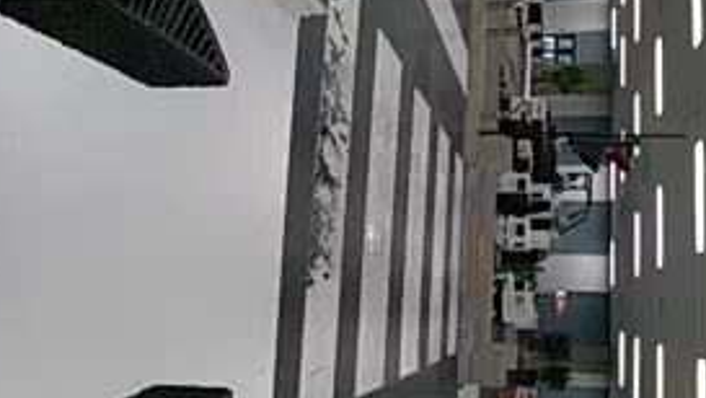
Comparing how far the spot at pixel (686, 267) and the spot at pixel (588, 65) are from the camera, the farther is the spot at pixel (588, 65).
The depth of the spot at pixel (534, 363) is 46.5 feet.
The spot at pixel (337, 158) has a depth from the camera of 9.7 feet.
The range from the camera to the spot at pixel (438, 58) is 17.1 feet.
Of the spot at pixel (159, 223) and the spot at pixel (412, 316), the one in front from the camera's view is the spot at pixel (159, 223).
The spot at pixel (337, 158) lies at a distance from the spot at pixel (438, 58) of about 8.7 feet.
